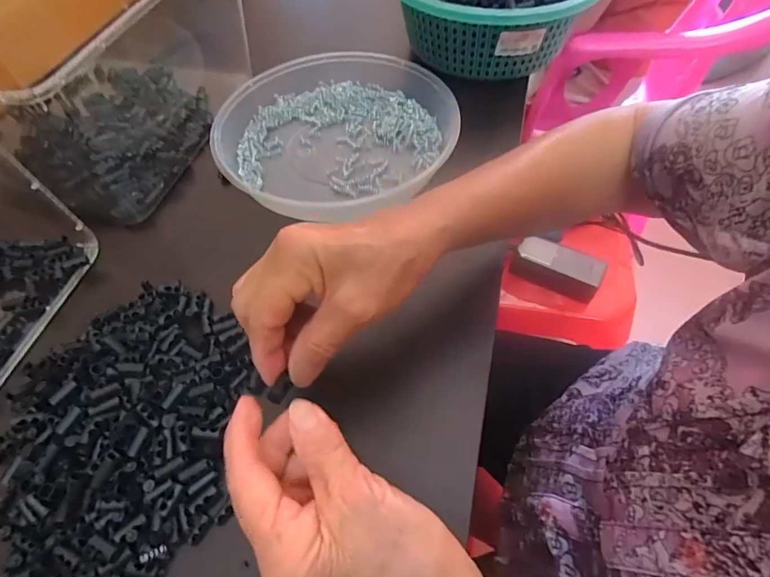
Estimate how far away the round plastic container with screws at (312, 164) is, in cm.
43.5
